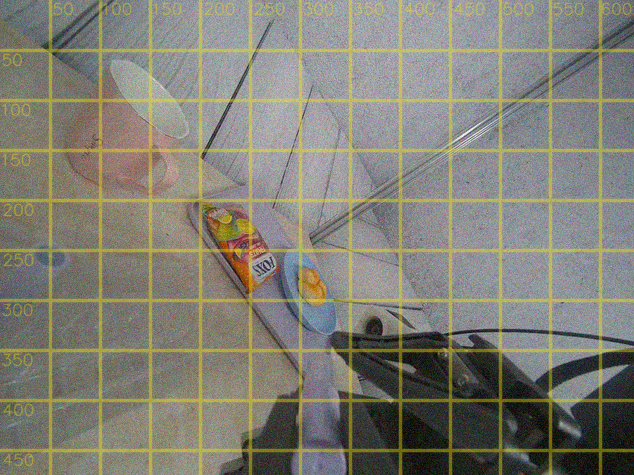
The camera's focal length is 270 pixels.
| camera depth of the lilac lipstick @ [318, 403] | 0.082 m |
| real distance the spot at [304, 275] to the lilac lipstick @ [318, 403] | 0.497 m |
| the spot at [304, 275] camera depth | 0.577 m |
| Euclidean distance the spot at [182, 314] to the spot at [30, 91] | 0.274 m |
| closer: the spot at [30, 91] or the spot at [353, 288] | The spot at [30, 91] |
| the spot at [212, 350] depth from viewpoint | 0.320 m |
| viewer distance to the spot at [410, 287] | 0.763 m |
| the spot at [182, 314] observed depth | 0.307 m |
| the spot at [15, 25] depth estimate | 0.313 m |
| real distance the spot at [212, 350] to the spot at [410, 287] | 0.594 m |
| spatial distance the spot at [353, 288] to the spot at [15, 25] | 0.769 m |
